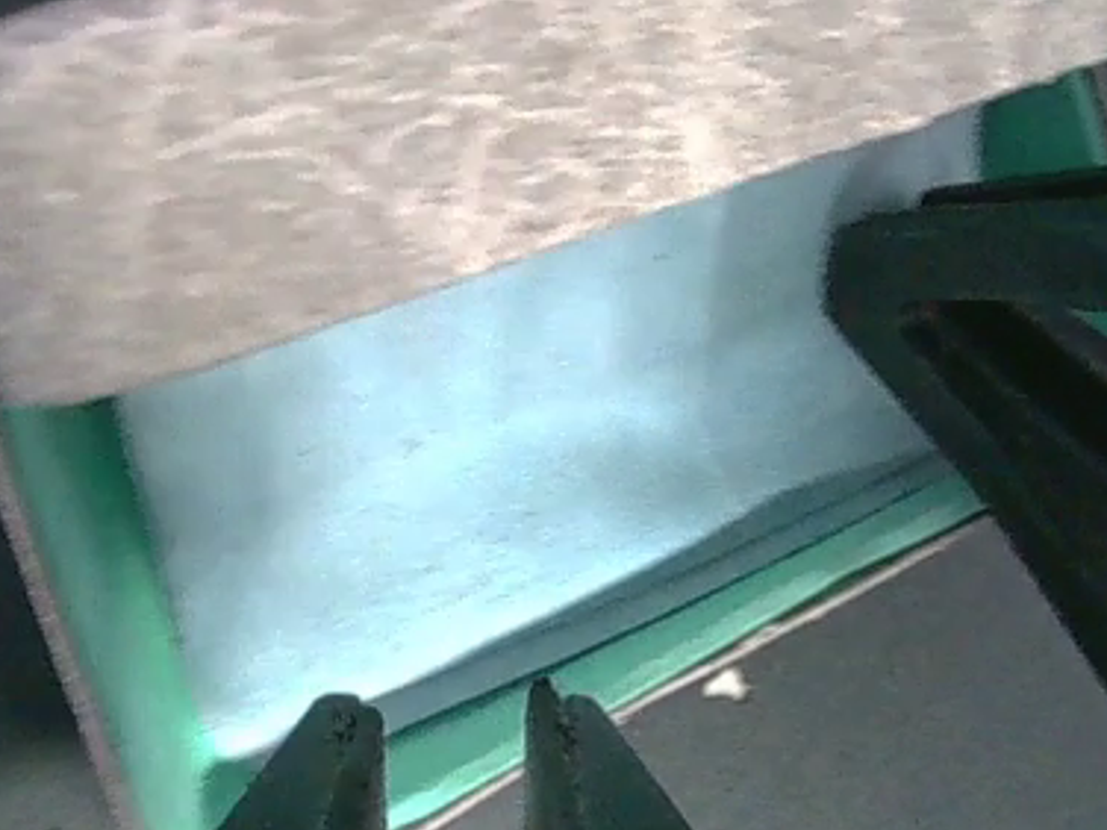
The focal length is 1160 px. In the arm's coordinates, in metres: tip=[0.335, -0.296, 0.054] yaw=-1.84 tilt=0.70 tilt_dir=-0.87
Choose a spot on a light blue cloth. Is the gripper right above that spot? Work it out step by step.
Light blue cloth: pixel (440, 492)
Where the gripper would land: (316, 681)
Gap right in the picture: about 0.014 m
Gap up in the picture: about 0.021 m
Picture right, in the arm's axes = (cos(yaw), sin(yaw)) = (cos(-1.84), sin(-1.84)) = (-0.266, -0.964)
Picture up, in the arm's axes = (-sin(yaw), cos(yaw)) = (0.964, -0.266)
Move = gap right * picture right + gap up * picture up = 0.014 * (-0.266, -0.964) + 0.021 * (0.964, -0.266) = (0.017, -0.019) m
Goal = tip + move = (0.335, -0.296) + (0.017, -0.019) = (0.352, -0.315) m
Length of the move = sqrt(0.017^2 + (-0.019)^2) = 0.025 m
Lined up (within 0.02 m)? 0.025 >= 0.02, so no
